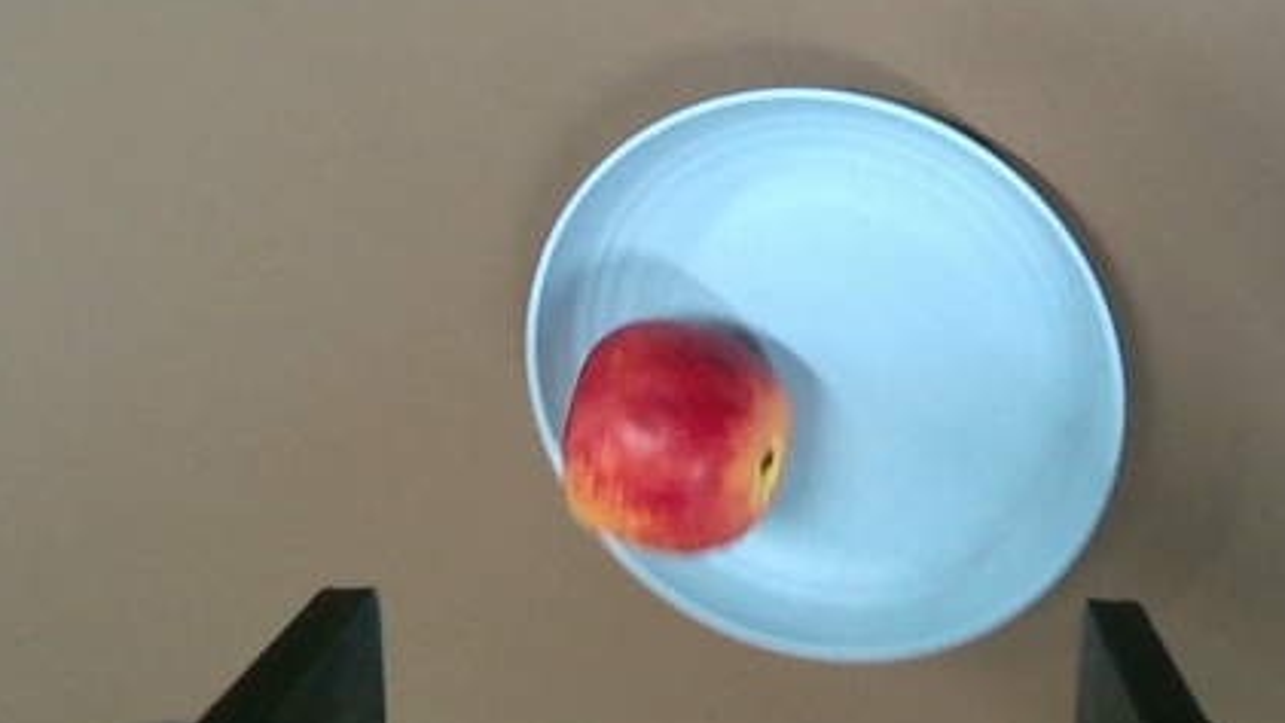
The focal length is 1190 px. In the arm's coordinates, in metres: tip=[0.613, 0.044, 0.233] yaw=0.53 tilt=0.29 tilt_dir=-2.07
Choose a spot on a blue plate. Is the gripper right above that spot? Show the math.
Blue plate: pixel (923, 300)
Going straight down, the gripper lands at: (947, 252)
Offset right in the picture ≈ -0.008 m
Offset up in the picture ≈ -0.017 m
Picture right, in the arm's axes = (cos(yaw), sin(yaw)) = (cos(0.53), sin(0.53)) = (0.863, 0.506)
Picture up, in the arm's axes = (-sin(yaw), cos(yaw)) = (-0.506, 0.863)
Move = offset right × picture right + offset up × picture up = -0.008 × (0.863, 0.506) + (-0.017) × (-0.506, 0.863) = (0.002, -0.019) m
Goal = tip + move = (0.613, 0.044) + (0.002, -0.019) = (0.615, 0.025) m
Distance to move = √(0.002² + (-0.019)²) = 0.019 m
Lined up (within 0.02 m)? 0.019 < 0.02, so yes
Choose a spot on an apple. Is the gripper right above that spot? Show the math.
Apple: pixel (679, 422)
Going straight down, the gripper lands at: (947, 252)
Offset right in the picture ≈ -0.072 m
Offset up in the picture ≈ -0.041 m
Picture right, in the arm's axes = (cos(yaw), sin(yaw)) = (cos(0.53), sin(0.53)) = (0.863, 0.506)
Picture up, in the arm's axes = (-sin(yaw), cos(yaw)) = (-0.506, 0.863)
Move = offset right × picture right + offset up × picture up = -0.072 × (0.863, 0.506) + (-0.041) × (-0.506, 0.863) = (-0.041, -0.072) m
Goal = tip + move = (0.613, 0.044) + (-0.041, -0.072) = (0.572, -0.028) m
Distance to move = √((-0.041)² + (-0.072)²) = 0.083 m
Lined up (within 0.02 m)? 0.083 ≥ 0.02, so no
